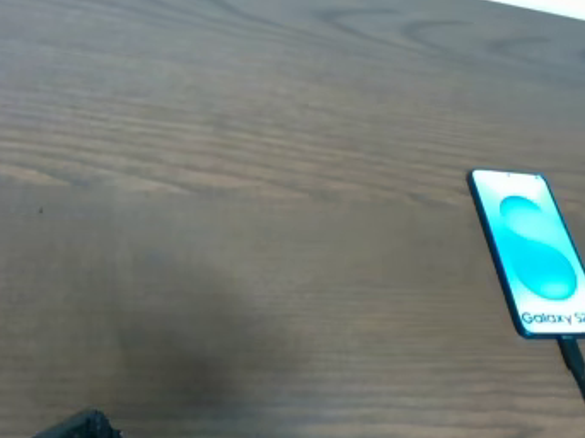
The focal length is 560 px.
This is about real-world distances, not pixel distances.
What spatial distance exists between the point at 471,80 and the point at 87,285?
41.1cm

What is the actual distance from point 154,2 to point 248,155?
19.5 cm

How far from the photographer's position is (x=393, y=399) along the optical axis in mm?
317

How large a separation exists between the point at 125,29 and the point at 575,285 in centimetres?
41.5

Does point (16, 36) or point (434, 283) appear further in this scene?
point (16, 36)

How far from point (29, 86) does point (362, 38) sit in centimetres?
30.0

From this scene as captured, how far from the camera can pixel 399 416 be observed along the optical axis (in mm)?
311

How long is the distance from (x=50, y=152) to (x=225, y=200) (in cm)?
11.6

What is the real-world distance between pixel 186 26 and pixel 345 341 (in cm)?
32.2

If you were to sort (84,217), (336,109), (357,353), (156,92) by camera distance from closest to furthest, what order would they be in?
(357,353) < (84,217) < (156,92) < (336,109)

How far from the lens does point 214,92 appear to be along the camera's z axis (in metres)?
0.458

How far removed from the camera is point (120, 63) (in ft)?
1.505

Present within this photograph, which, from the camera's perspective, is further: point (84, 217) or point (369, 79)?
point (369, 79)

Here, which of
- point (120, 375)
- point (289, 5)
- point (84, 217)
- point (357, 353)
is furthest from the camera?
point (289, 5)

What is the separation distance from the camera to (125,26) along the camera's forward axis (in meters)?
0.489

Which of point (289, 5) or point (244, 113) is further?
point (289, 5)

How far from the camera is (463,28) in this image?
0.615m

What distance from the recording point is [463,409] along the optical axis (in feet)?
1.051

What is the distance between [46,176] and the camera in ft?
1.230

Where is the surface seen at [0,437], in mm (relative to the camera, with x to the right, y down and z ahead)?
(-135, 103, 273)

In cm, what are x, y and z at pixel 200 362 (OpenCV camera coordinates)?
(-5.0, 8.0, 31.3)

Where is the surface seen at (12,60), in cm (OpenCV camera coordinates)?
(-20.0, -11.4, 43.7)

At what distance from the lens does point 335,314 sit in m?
0.347
